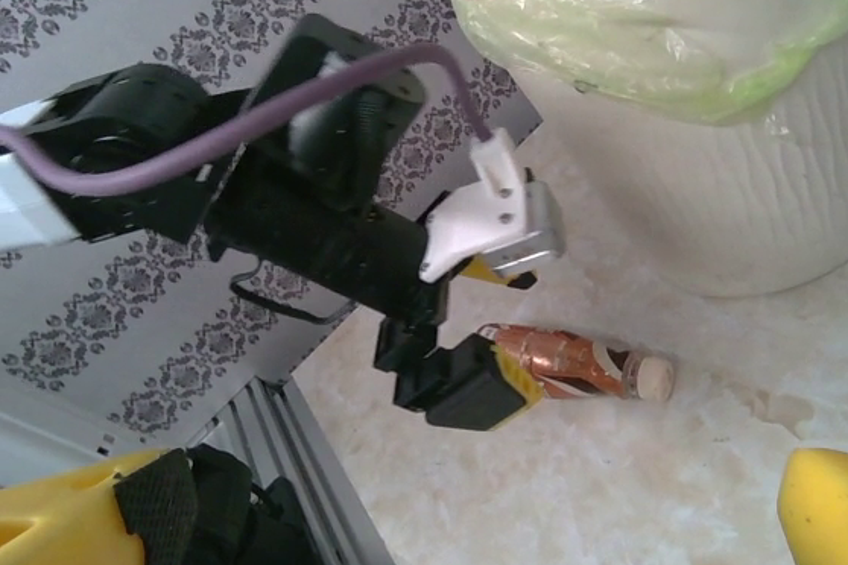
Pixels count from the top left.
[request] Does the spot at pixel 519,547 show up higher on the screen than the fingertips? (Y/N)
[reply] N.
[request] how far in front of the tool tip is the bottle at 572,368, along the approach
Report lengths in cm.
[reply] 31.1 cm.
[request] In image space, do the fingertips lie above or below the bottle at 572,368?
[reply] Below.
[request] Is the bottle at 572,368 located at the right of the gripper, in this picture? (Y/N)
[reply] Y.
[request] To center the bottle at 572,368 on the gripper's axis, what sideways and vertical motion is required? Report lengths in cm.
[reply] 6.9 cm right and 21.0 cm down.
